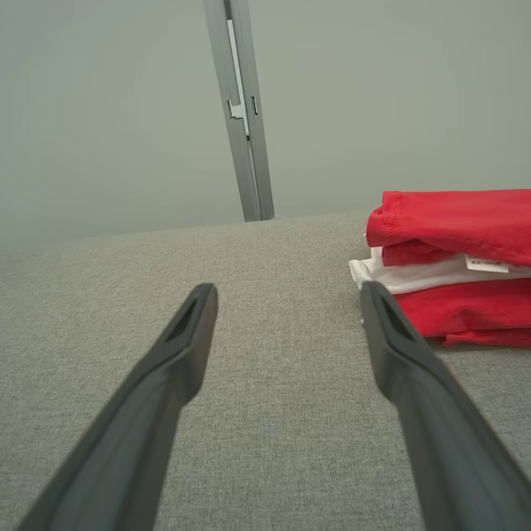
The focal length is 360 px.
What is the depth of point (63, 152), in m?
0.65
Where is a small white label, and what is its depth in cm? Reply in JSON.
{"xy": [486, 264], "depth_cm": 23.0}
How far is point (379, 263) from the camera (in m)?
0.28
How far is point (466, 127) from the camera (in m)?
0.64
